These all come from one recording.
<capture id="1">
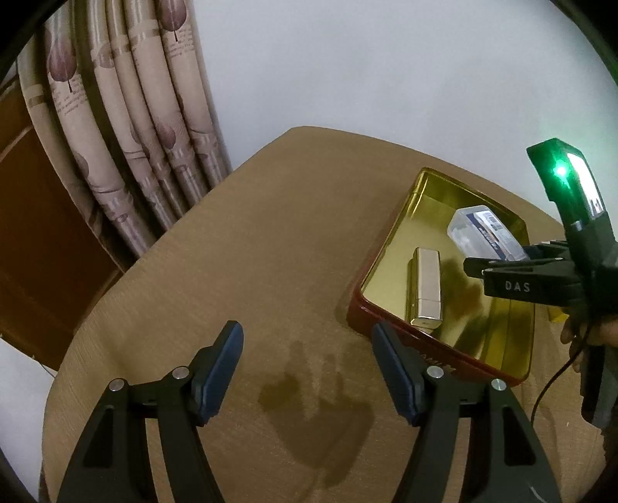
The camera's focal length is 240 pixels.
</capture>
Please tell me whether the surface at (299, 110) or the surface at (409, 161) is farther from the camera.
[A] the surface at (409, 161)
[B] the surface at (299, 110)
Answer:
[B]
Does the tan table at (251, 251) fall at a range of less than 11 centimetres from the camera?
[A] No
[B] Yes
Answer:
[A]
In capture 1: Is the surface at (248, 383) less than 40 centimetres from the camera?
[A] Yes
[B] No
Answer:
[A]
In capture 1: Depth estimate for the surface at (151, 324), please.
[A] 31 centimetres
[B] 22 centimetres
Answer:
[B]
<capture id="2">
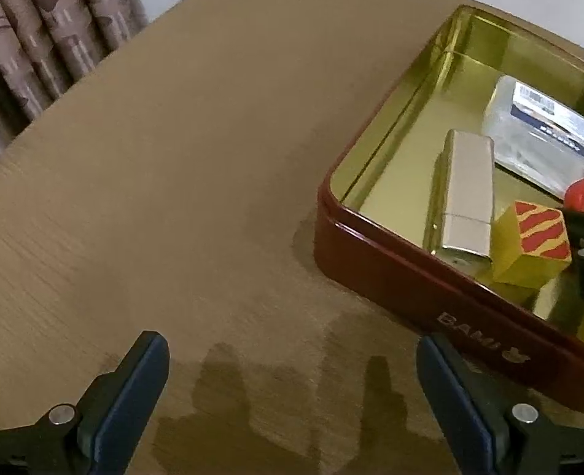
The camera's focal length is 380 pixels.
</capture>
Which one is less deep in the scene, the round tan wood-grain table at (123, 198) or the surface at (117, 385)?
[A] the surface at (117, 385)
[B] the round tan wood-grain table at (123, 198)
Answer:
[A]
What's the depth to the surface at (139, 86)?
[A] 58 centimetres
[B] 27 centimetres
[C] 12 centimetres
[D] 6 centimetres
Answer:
[B]
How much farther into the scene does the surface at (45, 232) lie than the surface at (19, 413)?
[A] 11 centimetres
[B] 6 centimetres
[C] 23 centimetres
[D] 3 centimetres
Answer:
[B]
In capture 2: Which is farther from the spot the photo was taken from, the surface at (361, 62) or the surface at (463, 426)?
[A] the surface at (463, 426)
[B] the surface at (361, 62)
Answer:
[B]
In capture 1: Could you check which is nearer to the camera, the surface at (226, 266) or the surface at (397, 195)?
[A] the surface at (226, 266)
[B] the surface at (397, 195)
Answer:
[A]
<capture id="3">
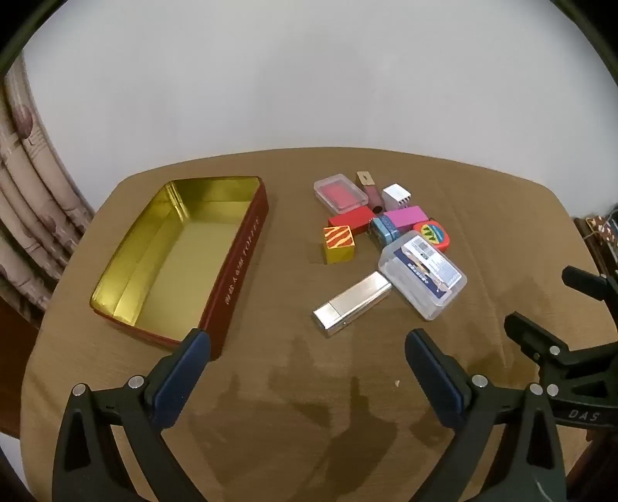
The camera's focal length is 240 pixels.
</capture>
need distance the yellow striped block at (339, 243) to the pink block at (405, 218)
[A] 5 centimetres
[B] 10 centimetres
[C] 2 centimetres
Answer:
[B]
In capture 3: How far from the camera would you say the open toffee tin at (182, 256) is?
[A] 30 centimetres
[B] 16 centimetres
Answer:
[A]
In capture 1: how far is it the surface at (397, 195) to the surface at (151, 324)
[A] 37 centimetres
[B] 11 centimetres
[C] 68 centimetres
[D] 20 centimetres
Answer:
[A]
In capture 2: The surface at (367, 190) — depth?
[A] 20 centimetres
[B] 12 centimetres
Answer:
[A]
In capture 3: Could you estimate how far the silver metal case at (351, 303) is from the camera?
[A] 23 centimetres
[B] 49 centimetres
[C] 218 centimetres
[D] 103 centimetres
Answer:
[A]
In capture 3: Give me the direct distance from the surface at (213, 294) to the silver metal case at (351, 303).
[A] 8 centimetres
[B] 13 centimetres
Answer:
[B]
